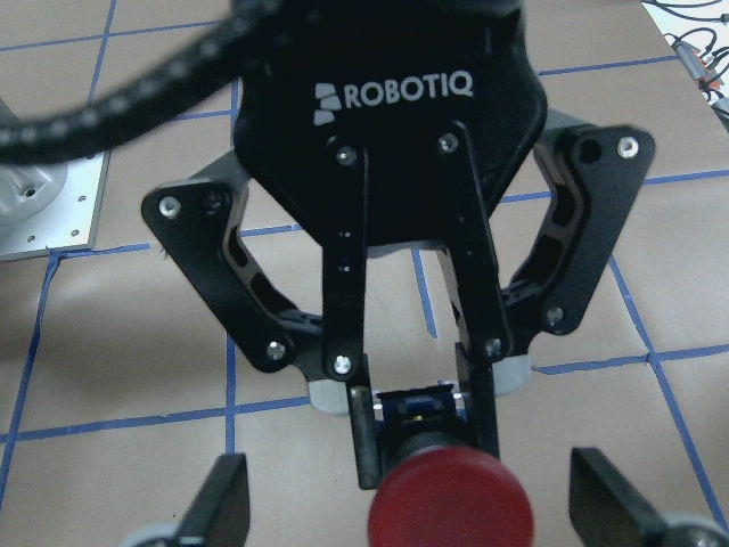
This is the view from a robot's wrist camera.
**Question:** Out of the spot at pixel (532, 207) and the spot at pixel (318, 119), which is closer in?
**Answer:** The spot at pixel (318, 119).

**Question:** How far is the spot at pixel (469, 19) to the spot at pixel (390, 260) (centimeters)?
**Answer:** 55.2 centimeters.

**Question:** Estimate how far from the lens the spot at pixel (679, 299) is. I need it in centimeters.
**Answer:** 62.6 centimeters.

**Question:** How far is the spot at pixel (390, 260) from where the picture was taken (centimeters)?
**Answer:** 67.8 centimeters.

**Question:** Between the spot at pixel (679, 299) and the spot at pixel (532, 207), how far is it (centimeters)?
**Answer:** 20.6 centimeters.

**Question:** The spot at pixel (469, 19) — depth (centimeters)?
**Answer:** 12.8 centimeters.

